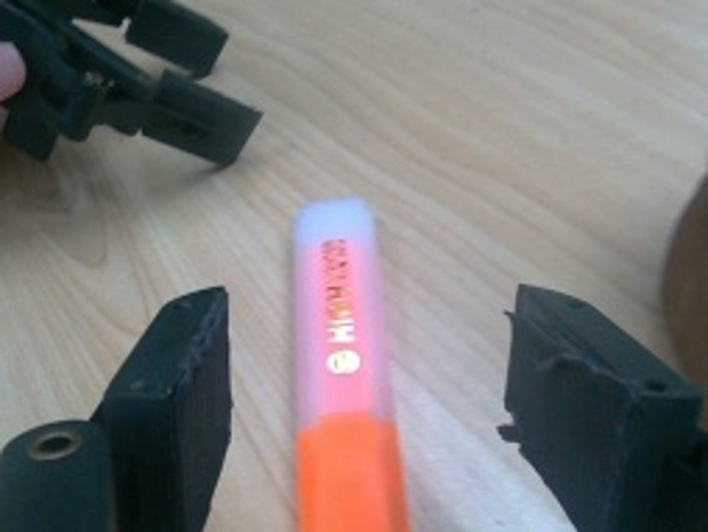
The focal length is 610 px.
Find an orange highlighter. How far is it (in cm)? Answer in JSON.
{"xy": [355, 527], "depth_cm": 12.8}
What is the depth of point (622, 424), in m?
0.071
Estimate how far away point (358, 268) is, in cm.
17.4
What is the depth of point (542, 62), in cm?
25.4
